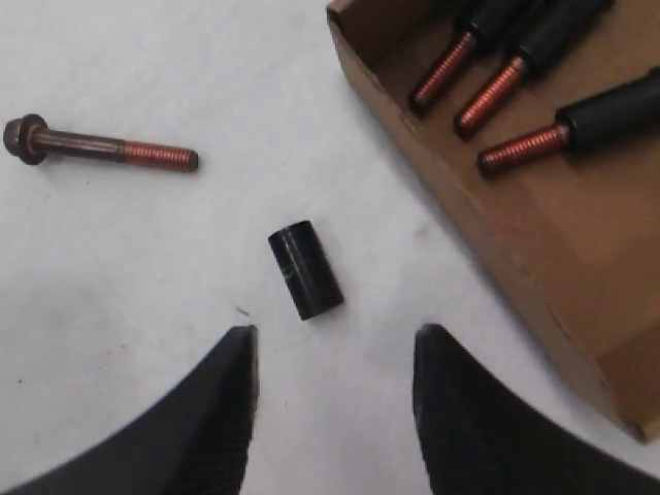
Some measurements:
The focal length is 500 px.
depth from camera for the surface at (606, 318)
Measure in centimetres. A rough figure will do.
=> 19 cm
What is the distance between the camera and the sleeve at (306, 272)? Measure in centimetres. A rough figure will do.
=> 19 cm
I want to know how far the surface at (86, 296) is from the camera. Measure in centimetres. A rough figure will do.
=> 21 cm
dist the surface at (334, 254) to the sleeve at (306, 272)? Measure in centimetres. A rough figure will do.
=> 2 cm
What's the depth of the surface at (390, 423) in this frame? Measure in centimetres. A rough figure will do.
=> 20 cm
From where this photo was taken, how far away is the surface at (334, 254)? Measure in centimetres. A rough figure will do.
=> 20 cm
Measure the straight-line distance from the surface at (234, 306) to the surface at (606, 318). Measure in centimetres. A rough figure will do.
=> 14 cm
